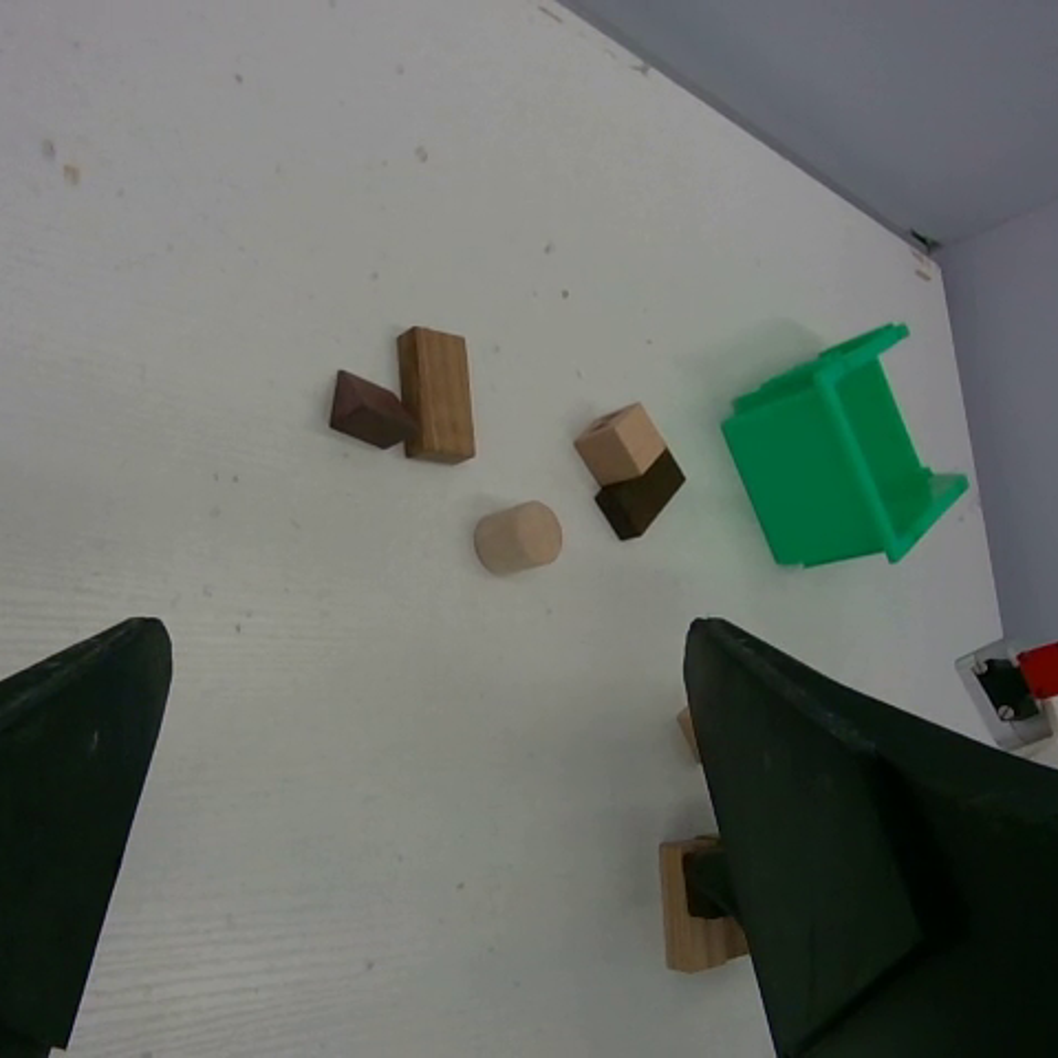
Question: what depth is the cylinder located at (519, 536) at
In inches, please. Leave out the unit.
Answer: 15.1

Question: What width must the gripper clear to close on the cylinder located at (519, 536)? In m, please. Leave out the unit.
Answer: 0.041

